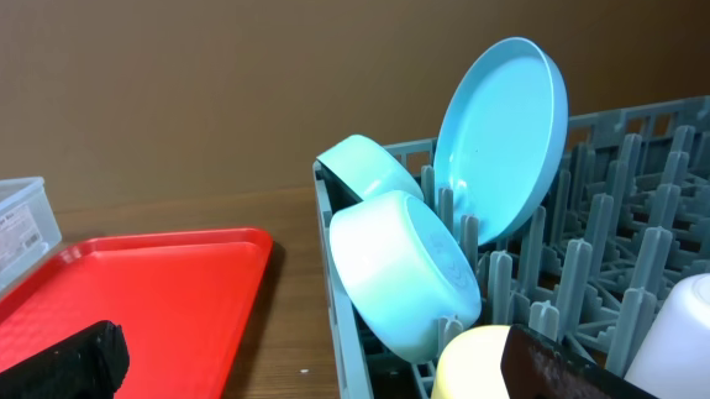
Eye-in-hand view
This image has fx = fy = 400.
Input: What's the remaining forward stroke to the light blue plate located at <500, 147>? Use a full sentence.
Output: The approach-axis offset between the TCP and the light blue plate located at <500, 147> is 0.286 metres.
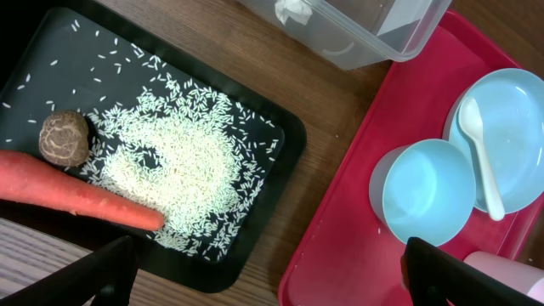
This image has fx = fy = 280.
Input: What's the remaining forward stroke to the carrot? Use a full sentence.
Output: The approach-axis offset between the TCP and the carrot is 0.117 metres.
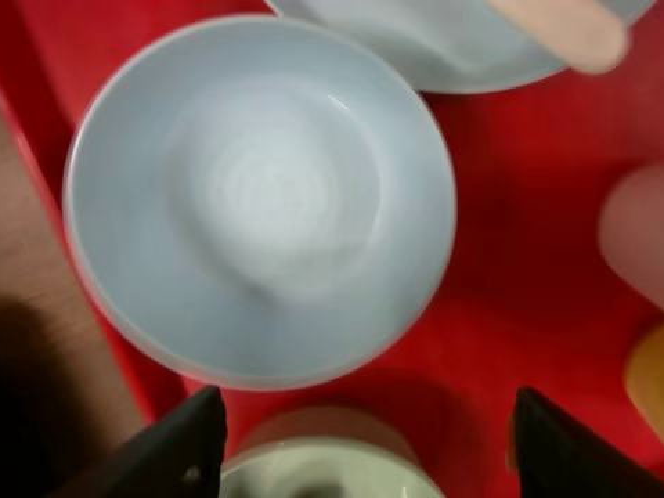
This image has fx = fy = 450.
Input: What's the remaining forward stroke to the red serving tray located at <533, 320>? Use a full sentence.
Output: The approach-axis offset between the TCP and the red serving tray is 0.102 metres.
